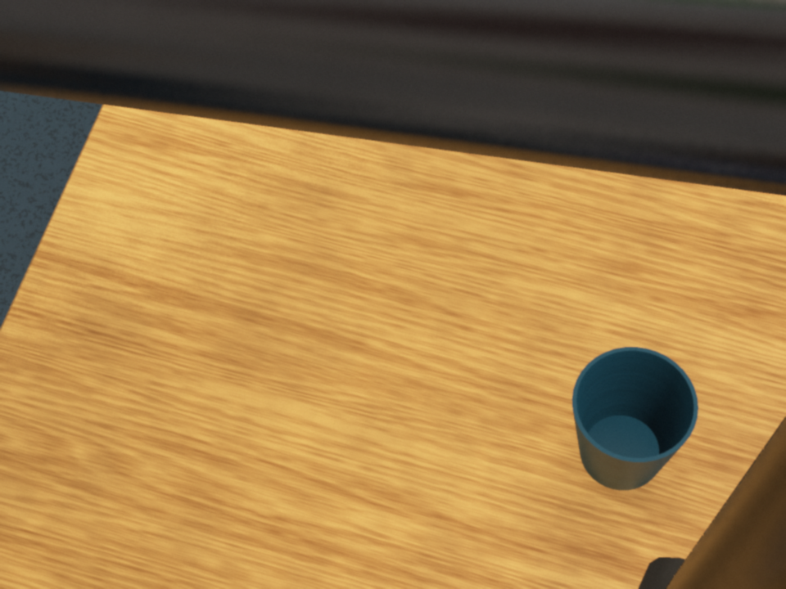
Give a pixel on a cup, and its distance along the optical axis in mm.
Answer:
[631,415], 1274 mm

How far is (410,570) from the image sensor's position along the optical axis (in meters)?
1.23

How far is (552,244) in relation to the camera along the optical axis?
134.9 cm

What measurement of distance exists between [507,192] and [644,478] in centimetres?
27.3

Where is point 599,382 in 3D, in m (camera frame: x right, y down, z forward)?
(0.149, 0.063, 1.230)

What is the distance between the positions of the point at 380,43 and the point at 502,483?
2.397ft

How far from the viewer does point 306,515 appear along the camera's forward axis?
1248mm

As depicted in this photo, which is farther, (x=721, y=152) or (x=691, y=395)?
(x=691, y=395)

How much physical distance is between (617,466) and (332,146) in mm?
376

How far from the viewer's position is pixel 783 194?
52.6cm

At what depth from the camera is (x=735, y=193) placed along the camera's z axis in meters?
1.37

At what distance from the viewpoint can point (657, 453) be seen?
1.26 metres

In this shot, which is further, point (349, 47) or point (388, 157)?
point (388, 157)

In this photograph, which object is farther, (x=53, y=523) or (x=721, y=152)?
(x=53, y=523)

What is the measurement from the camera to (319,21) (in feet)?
1.90

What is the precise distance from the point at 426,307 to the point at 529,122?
78.0 centimetres

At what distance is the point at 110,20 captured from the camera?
2.039ft

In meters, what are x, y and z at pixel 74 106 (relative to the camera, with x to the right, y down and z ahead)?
(-0.415, -0.244, 2.224)
